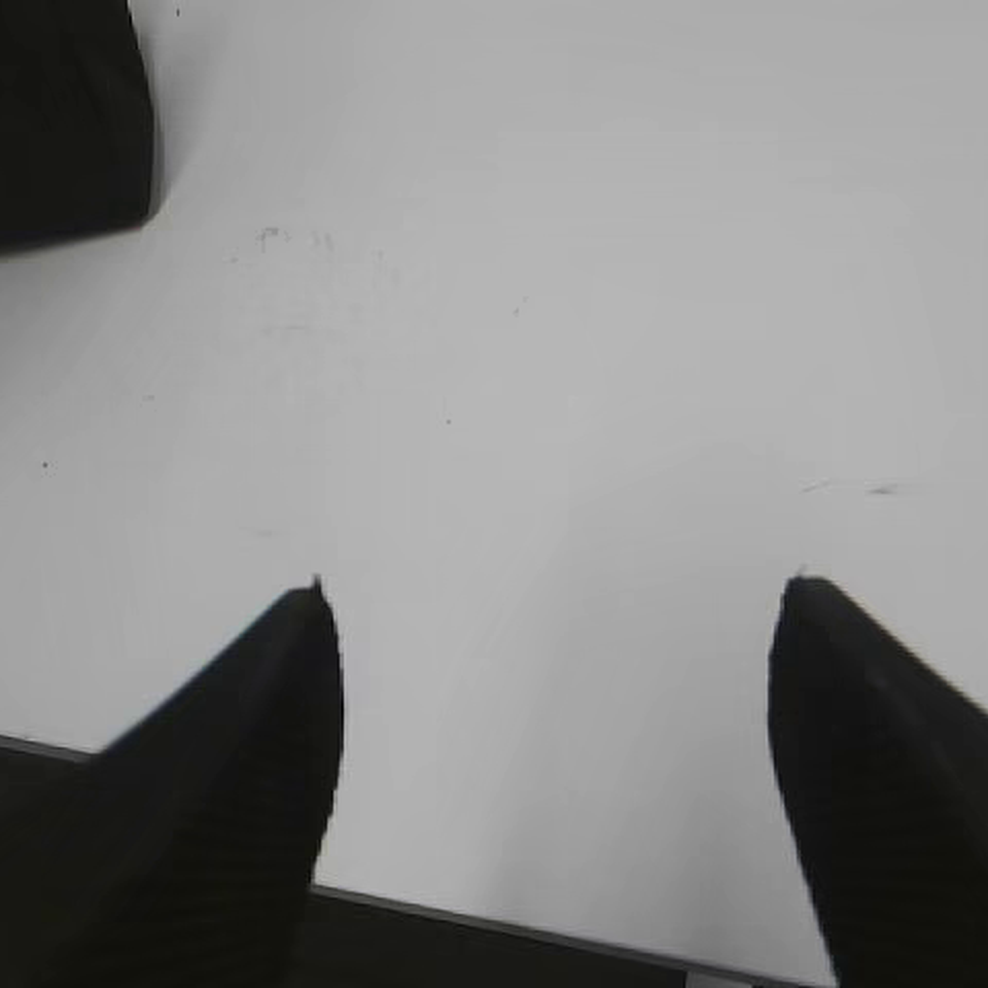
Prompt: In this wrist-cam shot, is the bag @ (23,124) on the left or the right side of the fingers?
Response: left

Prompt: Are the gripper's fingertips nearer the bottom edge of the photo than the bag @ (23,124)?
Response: yes

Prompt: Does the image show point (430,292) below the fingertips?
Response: no

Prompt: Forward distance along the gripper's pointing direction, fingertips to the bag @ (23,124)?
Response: about 13.0 in

